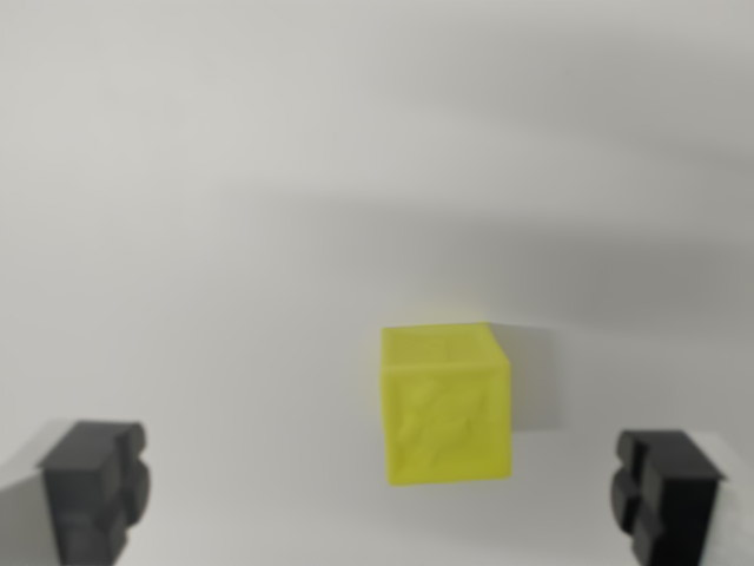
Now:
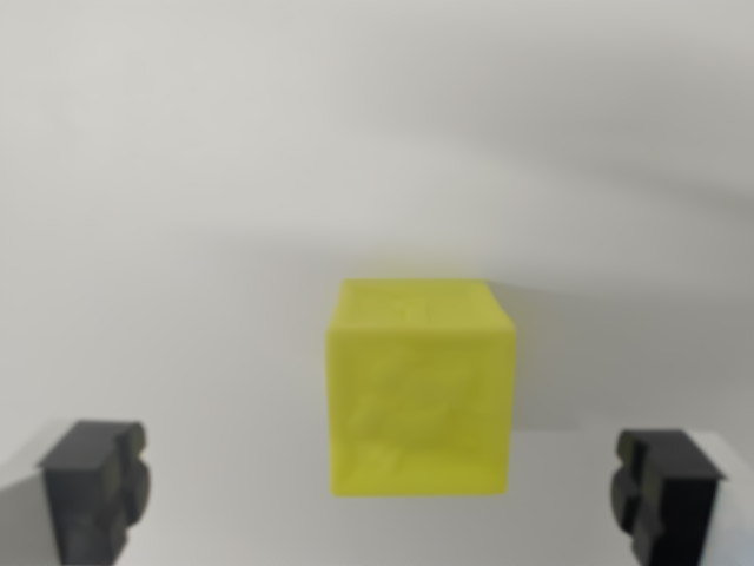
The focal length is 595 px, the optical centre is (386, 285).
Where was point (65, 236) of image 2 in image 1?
[179, 310]
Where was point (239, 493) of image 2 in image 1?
[312, 492]
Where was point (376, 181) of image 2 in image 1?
[403, 257]
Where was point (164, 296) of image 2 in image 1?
[252, 349]
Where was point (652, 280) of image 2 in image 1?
[610, 315]
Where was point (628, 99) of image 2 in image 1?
[582, 189]
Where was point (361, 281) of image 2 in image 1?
[396, 329]
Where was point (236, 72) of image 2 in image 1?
[299, 188]
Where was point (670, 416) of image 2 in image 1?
[633, 415]
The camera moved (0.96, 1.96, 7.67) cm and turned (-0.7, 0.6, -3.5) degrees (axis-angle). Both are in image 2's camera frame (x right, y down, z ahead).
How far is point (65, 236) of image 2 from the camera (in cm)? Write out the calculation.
Same point in image 1: (179, 310)
Lens distortion: small
With the camera's turn undone = (179, 310) rotated by (0.7, -0.6, 3.5) degrees = (171, 290)
Disparity in x = 171 - 65 = 106 px
Pixels from centre = 171 - 386 = -215 px
Depth = (focal length * move right - pixels from centre * move ahead) / disparity = (595 * 0.96 - (-215) * 7.67) / 106 = (571.2 - (-1649.05)) / 106 = 2220.25 / 106 = 20.9 cm
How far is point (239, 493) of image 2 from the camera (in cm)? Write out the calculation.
Same point in image 1: (312, 492)
Lens distortion: small
With the camera's turn undone = (312, 492) rotated by (0.7, -0.6, 3.5) degrees = (294, 479)
Disparity in x = 294 - 239 = 55 px
Pixels from centre = 294 - 386 = -92 px
Depth = (focal length * move right - pixels from centre * move ahead) / disparity = (595 * 0.96 - (-92) * 7.67) / 55 = (571.2 - (-705.64)) / 55 = 1276.84 / 55 = 23.2 cm
